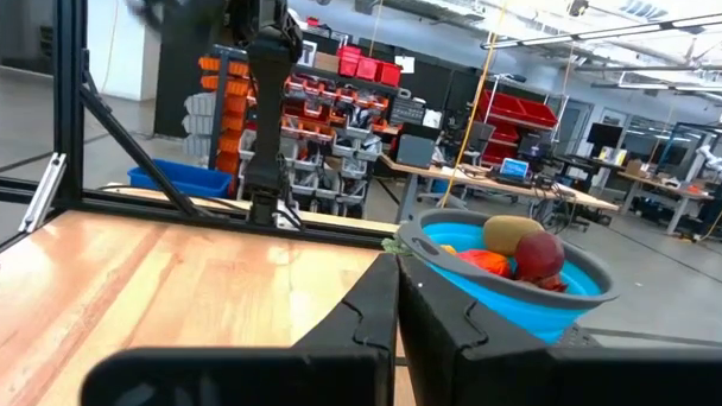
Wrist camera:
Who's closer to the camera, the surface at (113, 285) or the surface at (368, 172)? The surface at (113, 285)
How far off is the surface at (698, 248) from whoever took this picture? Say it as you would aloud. Five hundred twenty-four centimetres
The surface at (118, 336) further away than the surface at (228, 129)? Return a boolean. False
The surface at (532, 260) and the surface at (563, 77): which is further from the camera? The surface at (563, 77)
